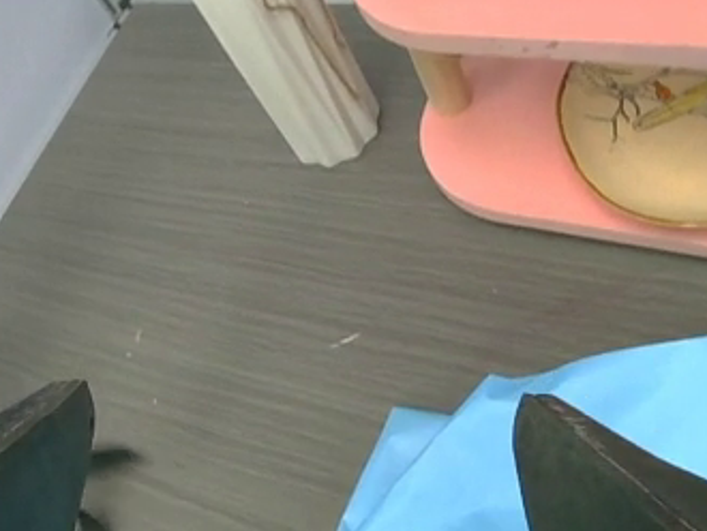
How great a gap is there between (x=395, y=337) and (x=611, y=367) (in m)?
0.189

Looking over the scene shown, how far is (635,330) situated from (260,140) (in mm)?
370

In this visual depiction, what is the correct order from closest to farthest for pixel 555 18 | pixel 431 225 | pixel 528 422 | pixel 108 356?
pixel 528 422
pixel 555 18
pixel 431 225
pixel 108 356

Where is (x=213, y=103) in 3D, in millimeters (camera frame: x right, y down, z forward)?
(-133, -152, 797)

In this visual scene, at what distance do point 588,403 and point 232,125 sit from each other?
45.6 centimetres

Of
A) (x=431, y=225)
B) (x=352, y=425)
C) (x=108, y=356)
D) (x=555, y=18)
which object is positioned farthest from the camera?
(x=108, y=356)

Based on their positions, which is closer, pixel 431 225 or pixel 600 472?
pixel 600 472

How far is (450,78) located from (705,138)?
177 mm

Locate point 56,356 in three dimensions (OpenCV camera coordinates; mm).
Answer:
(-253, 78, 702)

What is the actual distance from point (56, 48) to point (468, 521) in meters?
0.740

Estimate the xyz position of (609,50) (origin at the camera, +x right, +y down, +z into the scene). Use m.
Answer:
(0.123, -0.103, 0.414)

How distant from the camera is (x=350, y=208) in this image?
0.669m

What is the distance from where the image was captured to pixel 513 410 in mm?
446

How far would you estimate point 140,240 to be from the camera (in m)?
0.737

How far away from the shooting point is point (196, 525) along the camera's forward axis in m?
0.570

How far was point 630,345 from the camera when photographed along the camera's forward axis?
528 mm

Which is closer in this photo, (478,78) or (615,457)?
(615,457)

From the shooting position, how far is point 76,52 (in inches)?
37.78

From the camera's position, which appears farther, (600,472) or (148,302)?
(148,302)

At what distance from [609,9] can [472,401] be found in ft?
0.690

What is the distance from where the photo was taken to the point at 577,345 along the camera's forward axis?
0.540 m

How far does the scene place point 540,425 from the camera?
0.136m

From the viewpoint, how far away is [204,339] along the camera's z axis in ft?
2.142
